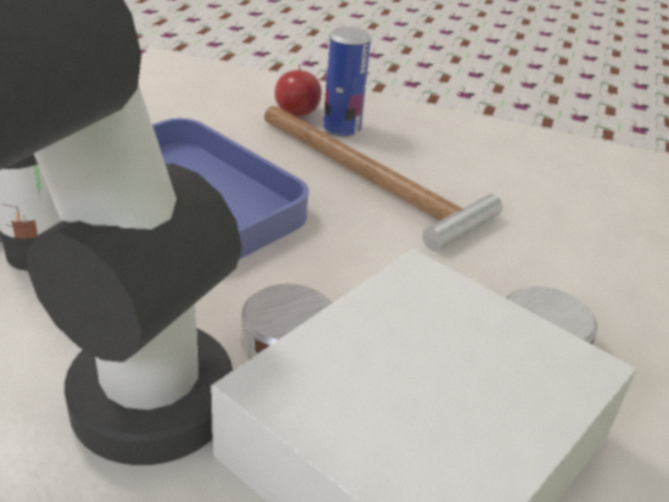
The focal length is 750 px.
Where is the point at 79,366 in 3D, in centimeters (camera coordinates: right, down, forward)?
(-20.1, 9.1, 59.0)

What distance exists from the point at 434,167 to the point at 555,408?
18.77 inches

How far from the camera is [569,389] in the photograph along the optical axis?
0.551m

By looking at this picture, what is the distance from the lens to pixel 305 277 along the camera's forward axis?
759 mm

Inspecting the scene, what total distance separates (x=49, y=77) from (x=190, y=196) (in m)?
0.160

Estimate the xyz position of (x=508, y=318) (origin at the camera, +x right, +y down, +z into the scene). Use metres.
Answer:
(0.140, 0.054, 0.610)

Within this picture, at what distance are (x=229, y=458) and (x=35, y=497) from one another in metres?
0.139

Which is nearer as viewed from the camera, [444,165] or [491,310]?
[491,310]

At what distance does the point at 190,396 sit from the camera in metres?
0.574

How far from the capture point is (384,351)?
1.863 ft

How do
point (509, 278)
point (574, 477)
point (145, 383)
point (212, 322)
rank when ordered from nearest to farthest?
point (145, 383), point (574, 477), point (212, 322), point (509, 278)

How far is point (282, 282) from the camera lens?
75.0cm

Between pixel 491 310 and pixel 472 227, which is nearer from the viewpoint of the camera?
pixel 491 310

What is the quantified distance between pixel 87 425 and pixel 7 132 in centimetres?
26.6

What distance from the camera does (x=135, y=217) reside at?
1.559 feet

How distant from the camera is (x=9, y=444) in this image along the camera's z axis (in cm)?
56.7

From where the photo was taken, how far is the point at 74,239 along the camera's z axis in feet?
1.498
